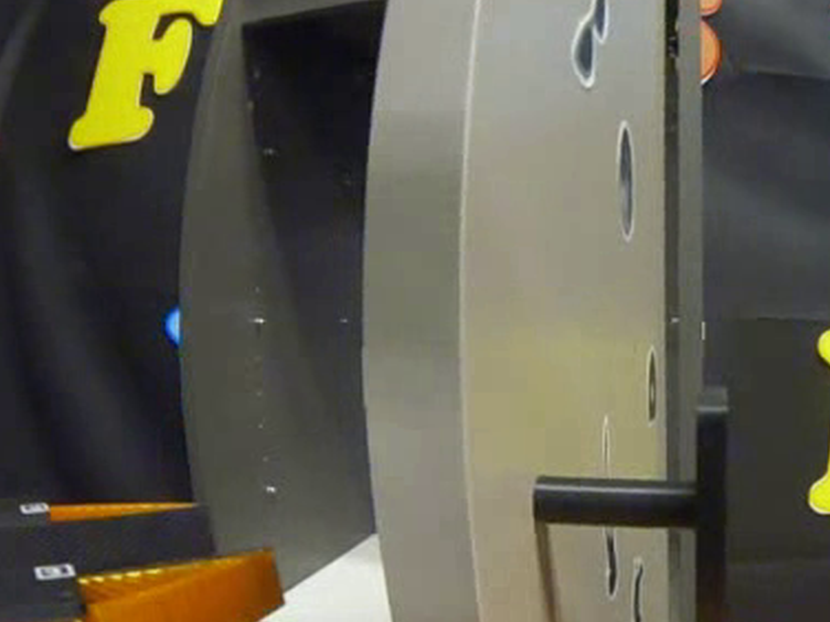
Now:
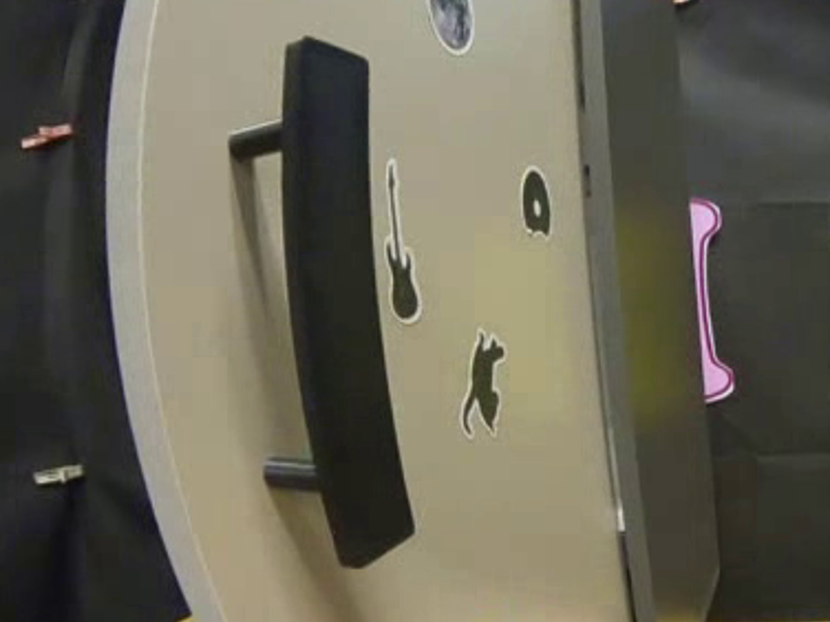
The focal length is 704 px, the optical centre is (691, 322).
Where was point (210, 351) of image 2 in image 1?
moved
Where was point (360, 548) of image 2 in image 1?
moved
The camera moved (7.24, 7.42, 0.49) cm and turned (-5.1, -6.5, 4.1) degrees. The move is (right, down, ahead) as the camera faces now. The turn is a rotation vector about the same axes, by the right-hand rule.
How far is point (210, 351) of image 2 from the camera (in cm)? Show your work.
Same point in image 1: it moved, so can't triangulate
Depth by eye ≈ 13.7 cm
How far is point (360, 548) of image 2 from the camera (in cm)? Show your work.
Same point in image 1: it moved, so can't triangulate
Depth by eye ≈ 14.9 cm
